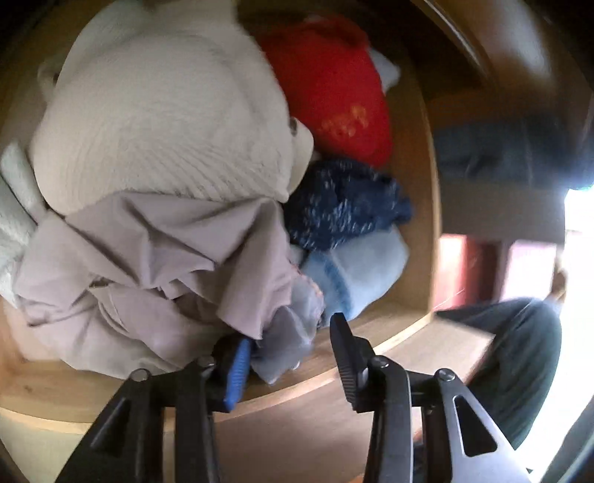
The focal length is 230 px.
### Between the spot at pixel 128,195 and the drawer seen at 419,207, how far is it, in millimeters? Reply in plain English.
The drawer seen at 419,207 and the spot at pixel 128,195 are 170 mm apart.

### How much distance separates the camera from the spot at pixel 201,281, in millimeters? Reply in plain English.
From the lens, the spot at pixel 201,281 is about 88 mm away.

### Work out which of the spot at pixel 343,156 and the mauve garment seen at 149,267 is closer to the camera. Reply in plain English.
The nearer to the camera, of the spot at pixel 343,156 and the mauve garment seen at 149,267, is the mauve garment seen at 149,267.

